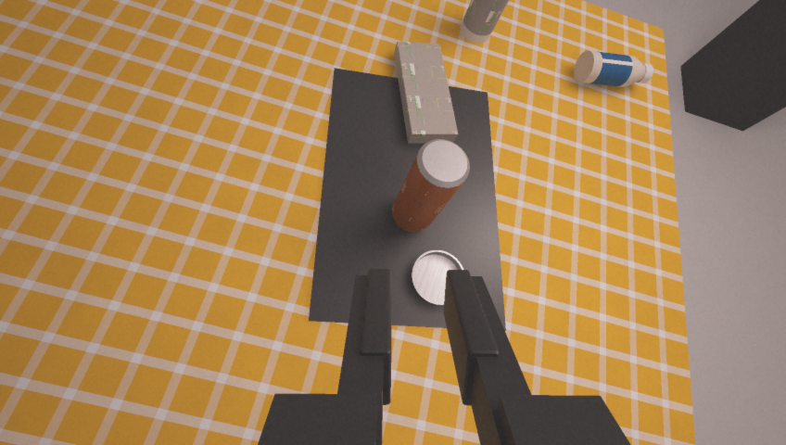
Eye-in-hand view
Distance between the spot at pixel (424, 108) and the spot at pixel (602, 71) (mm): 303
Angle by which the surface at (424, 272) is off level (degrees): 0
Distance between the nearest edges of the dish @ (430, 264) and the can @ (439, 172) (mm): 28
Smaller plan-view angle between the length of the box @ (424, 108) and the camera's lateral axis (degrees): 83
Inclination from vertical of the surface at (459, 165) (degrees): 90
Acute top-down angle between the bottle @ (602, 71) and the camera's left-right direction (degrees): 3
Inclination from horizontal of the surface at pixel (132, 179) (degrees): 0
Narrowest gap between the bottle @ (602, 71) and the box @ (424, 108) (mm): 234
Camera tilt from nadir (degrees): 24
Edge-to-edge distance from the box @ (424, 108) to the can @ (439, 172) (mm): 76
